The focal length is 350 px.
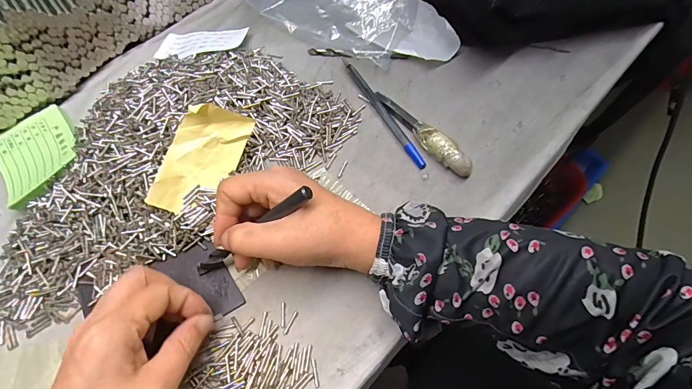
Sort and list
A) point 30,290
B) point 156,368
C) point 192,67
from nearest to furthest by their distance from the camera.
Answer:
1. point 156,368
2. point 30,290
3. point 192,67

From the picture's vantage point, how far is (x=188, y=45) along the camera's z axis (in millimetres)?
375

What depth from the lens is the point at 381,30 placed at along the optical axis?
1.179 feet

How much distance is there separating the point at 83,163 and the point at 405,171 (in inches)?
10.55

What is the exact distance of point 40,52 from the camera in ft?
1.042

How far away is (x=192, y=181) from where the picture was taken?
0.964 ft

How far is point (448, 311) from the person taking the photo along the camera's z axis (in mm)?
225

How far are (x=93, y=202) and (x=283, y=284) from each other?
167 mm

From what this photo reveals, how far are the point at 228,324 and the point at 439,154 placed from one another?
0.700ft

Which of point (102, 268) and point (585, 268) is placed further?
point (102, 268)

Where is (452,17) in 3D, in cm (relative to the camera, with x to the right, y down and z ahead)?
(10.0, -16.6, 33.2)

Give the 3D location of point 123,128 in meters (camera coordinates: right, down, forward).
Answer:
(-0.191, -0.056, 0.304)

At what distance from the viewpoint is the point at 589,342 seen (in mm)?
204

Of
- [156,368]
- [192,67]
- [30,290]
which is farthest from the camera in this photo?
[192,67]

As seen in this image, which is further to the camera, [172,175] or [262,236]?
[172,175]

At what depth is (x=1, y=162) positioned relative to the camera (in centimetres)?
31.8

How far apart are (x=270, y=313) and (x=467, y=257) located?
0.479ft

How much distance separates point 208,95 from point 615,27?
39.8 cm

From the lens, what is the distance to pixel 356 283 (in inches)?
10.48

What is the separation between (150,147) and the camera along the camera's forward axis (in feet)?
0.979

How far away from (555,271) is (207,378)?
0.775ft

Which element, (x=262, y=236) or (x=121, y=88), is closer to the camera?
(x=262, y=236)

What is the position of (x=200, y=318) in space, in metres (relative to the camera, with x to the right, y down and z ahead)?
(-0.097, 0.083, 0.236)
